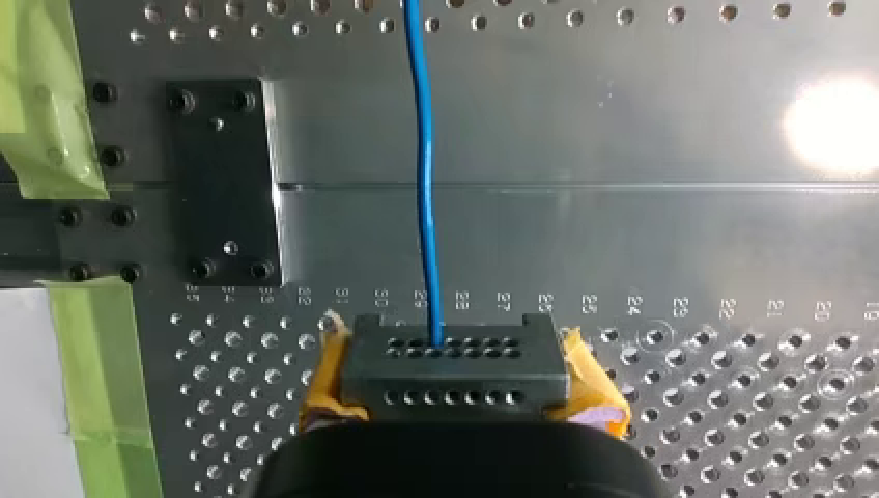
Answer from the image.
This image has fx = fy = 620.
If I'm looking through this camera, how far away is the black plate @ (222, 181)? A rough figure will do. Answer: Approximately 30 centimeters
